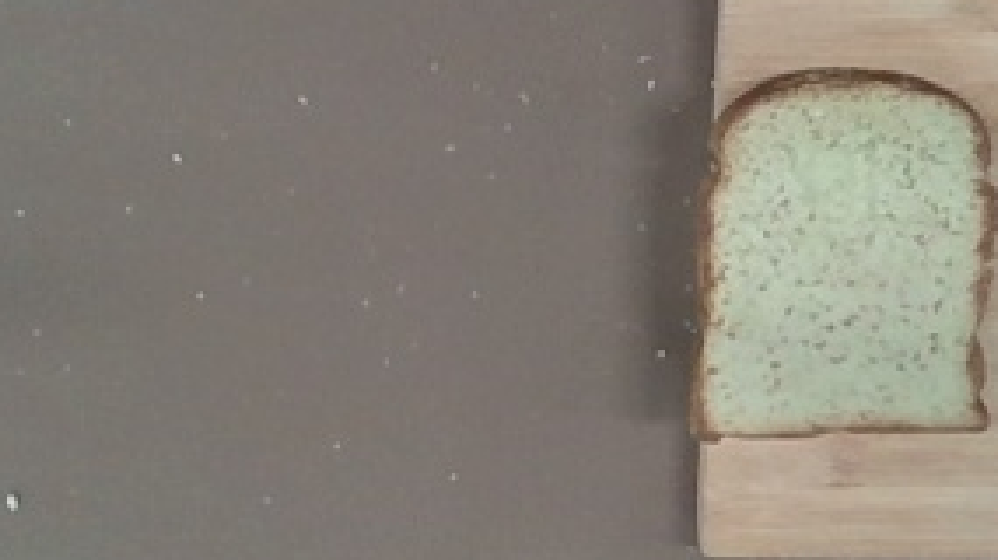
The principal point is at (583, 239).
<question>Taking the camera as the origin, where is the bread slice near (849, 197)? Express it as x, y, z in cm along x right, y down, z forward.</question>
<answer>9.6, -1.5, 49.1</answer>
